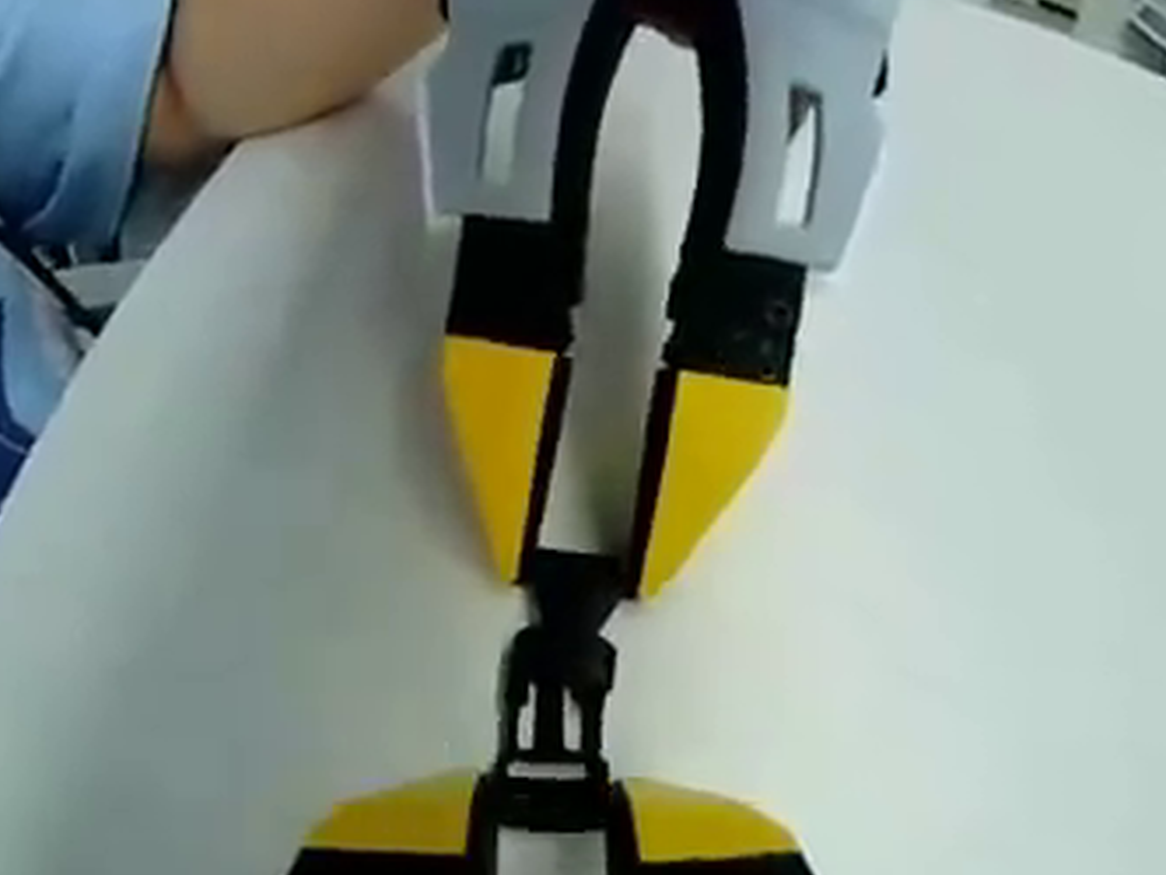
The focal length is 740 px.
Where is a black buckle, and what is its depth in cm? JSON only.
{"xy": [561, 663], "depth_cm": 13.8}
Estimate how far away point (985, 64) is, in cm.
37.3
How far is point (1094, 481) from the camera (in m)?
0.173
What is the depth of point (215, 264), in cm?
22.1
